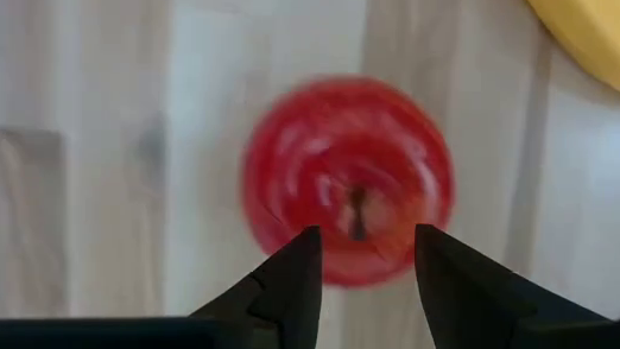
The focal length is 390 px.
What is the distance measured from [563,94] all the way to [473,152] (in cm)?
5.9

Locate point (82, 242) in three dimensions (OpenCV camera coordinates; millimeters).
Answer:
(-106, 32, 185)

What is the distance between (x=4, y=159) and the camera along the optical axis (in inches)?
6.94

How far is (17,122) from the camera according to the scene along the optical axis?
175 mm

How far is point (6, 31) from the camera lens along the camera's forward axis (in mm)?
169

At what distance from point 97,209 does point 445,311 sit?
0.537 ft

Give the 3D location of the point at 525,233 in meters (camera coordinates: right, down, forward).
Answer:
(0.122, 0.033, 0.209)

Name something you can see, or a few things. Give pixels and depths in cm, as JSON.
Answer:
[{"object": "red apple", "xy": [347, 178], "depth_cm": 12.7}]

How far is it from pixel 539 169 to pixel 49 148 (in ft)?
0.80

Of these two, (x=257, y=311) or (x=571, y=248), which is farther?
(x=571, y=248)

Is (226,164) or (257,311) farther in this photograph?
(226,164)

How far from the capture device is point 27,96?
0.17 meters

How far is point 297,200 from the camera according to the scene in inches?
5.18

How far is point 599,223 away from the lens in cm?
21.3

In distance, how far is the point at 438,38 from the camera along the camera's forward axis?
187mm

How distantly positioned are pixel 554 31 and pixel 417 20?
0.07 m

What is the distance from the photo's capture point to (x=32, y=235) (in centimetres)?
18.2
